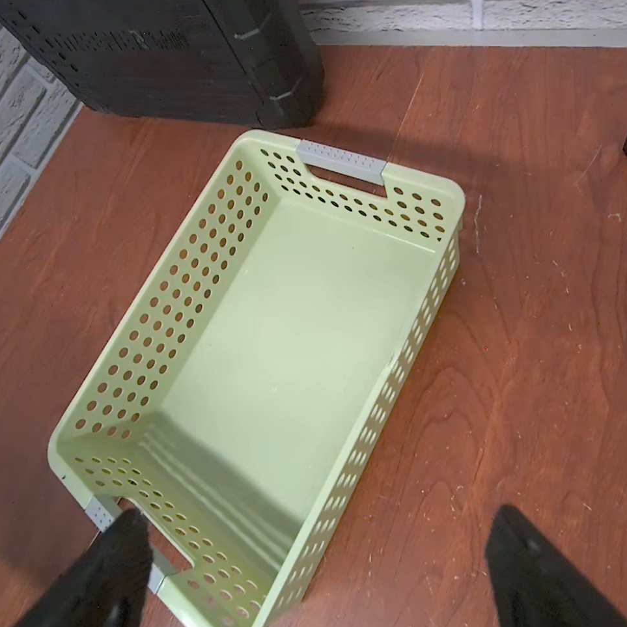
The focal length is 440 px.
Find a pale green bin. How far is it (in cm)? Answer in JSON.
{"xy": [222, 422], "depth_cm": 38.0}
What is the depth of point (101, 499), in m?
0.30
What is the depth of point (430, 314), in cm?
32.5
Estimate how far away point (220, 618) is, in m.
0.25
